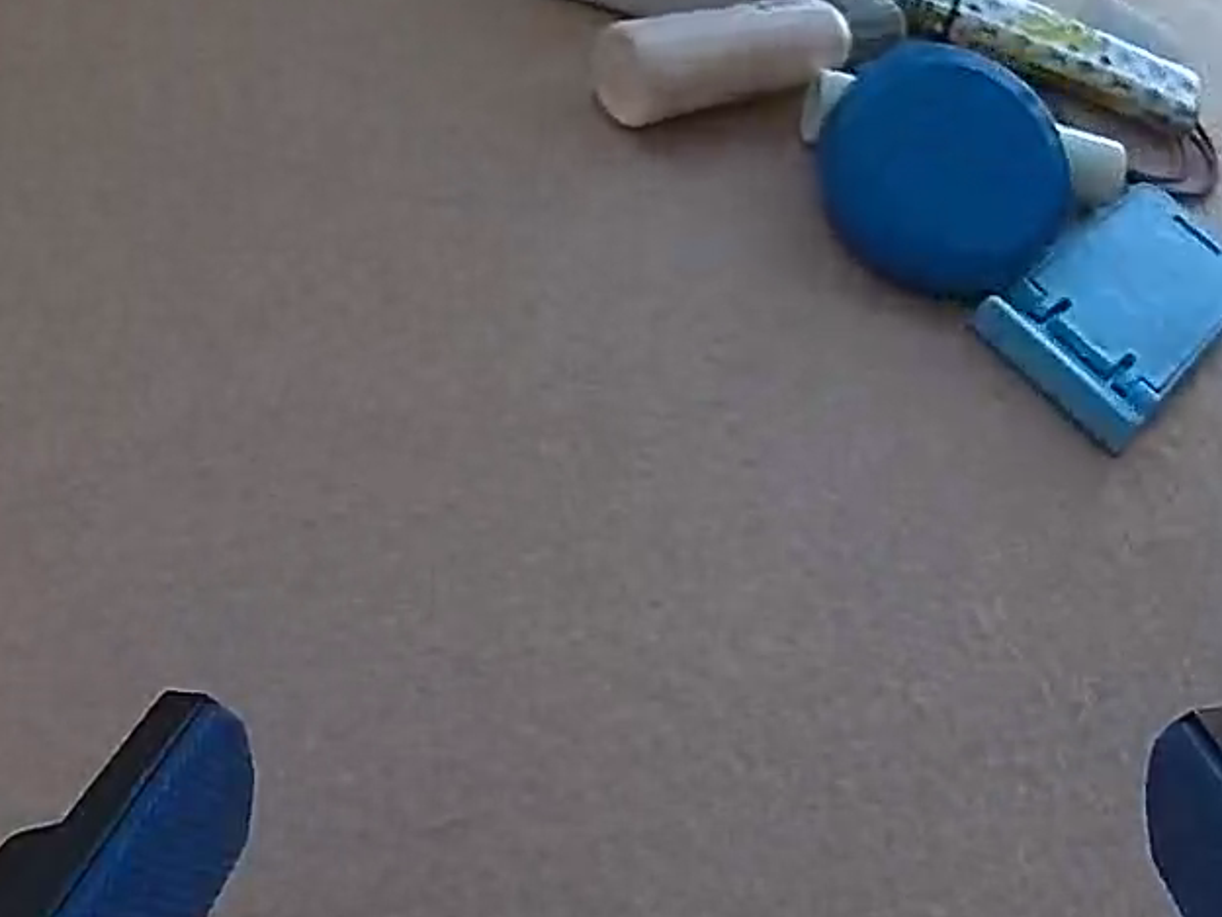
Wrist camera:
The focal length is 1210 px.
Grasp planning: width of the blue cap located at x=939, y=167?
approx. 4.6 cm
